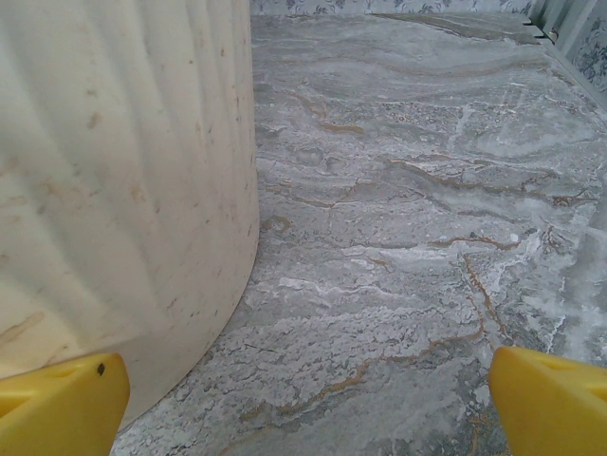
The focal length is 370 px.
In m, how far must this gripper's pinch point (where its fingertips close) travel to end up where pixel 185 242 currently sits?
0.049

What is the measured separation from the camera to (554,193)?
0.694 ft

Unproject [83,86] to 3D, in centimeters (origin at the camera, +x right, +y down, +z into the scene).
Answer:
(-3.7, -2.4, 6.2)

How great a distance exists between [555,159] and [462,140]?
5.7 cm

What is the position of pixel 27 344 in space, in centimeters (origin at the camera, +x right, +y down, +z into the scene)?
(-5.6, 2.3, 7.4)

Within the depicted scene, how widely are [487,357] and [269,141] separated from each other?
0.562 ft

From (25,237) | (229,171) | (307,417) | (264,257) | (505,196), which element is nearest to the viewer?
(25,237)

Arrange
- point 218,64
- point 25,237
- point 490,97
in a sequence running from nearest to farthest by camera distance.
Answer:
point 25,237, point 218,64, point 490,97

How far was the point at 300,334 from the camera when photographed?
6.24 inches

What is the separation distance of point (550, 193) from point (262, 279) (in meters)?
0.172

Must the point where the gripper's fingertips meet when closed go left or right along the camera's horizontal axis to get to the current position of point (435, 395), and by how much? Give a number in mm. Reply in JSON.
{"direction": "right", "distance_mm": 50}

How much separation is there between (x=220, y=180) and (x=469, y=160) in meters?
0.176

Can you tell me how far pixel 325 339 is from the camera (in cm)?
15.7

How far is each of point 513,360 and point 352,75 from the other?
0.255m

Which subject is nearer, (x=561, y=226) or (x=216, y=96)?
(x=216, y=96)

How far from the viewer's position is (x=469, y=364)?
0.150m

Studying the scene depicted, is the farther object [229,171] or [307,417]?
[307,417]

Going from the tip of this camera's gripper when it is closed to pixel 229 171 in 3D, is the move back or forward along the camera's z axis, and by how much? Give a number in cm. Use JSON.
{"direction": "forward", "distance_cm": 2.1}

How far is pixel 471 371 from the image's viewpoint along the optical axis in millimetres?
149

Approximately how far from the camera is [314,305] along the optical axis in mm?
167

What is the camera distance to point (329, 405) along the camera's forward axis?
141mm

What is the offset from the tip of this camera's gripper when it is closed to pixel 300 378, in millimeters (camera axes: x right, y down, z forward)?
(-3, 24, 54)

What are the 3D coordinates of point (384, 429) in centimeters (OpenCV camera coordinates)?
(2.9, 7.4, 13.6)

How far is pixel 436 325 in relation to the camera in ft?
0.528

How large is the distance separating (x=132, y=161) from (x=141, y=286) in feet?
0.115

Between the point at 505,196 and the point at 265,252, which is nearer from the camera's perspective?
the point at 265,252

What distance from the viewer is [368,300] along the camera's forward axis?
0.553 ft
